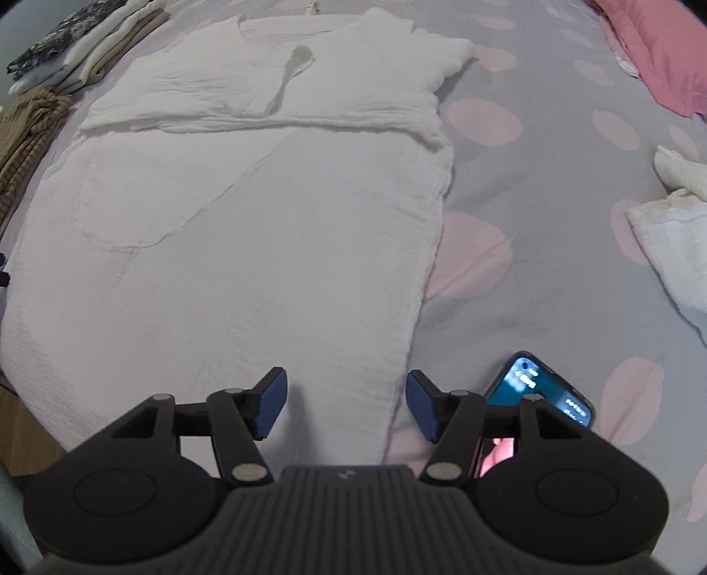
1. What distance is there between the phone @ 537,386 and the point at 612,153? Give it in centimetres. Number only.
27
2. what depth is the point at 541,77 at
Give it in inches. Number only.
11
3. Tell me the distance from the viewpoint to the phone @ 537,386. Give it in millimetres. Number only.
167
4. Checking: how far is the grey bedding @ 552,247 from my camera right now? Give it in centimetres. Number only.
21
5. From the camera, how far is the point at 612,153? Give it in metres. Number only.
0.24
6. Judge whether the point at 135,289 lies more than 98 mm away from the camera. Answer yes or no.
yes
